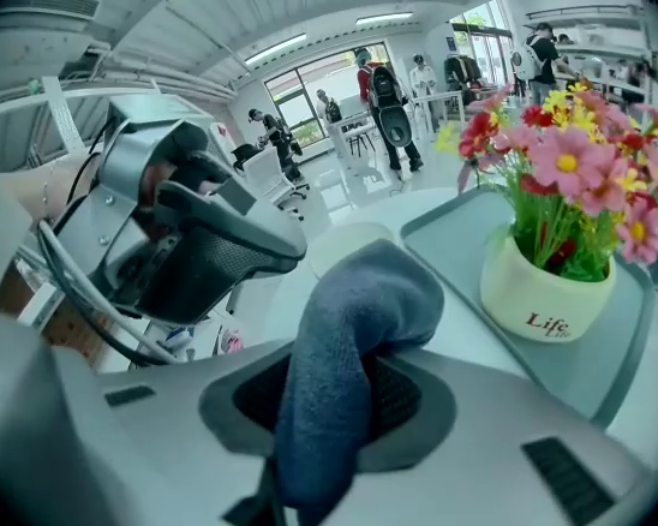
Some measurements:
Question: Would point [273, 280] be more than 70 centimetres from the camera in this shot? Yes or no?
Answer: yes

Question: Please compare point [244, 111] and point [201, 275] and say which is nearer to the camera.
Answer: point [201, 275]

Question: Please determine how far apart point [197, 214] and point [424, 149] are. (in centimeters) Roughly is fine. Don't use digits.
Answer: two hundred ninety-nine centimetres

